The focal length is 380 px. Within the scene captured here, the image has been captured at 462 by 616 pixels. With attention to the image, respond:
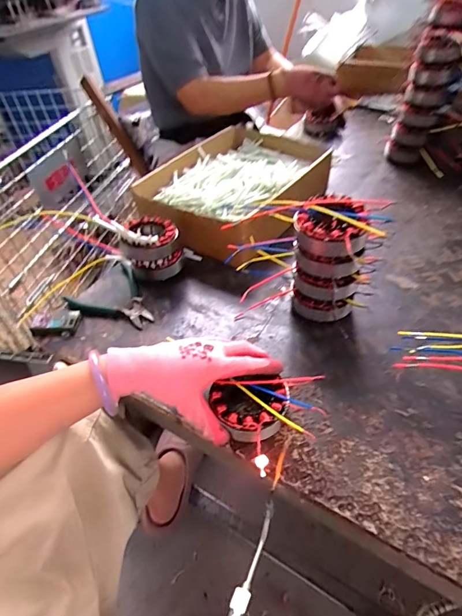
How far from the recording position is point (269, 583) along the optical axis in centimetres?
78.5

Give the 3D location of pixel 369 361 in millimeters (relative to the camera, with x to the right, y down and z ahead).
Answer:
(174, 67, 483)

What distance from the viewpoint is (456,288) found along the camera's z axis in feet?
1.856

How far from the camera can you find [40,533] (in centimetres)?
35.9

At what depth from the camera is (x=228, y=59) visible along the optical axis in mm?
1018

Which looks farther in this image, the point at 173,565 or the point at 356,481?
the point at 173,565

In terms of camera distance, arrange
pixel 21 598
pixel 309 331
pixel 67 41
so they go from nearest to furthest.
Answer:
pixel 21 598
pixel 309 331
pixel 67 41

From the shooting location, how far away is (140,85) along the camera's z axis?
133.5cm

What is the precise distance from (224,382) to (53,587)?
0.818 ft

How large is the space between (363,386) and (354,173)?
1.752 feet

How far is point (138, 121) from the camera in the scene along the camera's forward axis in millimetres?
1230

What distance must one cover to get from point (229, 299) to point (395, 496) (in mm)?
328

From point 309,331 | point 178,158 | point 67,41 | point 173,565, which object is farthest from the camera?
point 67,41

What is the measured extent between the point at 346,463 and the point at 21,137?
173.2 centimetres

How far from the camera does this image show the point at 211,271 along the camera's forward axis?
629 millimetres

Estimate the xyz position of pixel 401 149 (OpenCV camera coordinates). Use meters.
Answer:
(0.370, -0.343, 0.834)

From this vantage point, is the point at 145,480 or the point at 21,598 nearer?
the point at 21,598

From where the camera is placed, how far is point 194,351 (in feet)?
1.323

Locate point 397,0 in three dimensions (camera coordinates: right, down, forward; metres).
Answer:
(0.555, -1.025, 1.283)

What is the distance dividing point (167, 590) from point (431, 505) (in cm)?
67.4

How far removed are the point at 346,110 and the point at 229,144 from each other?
0.419m

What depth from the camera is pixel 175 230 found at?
592 millimetres
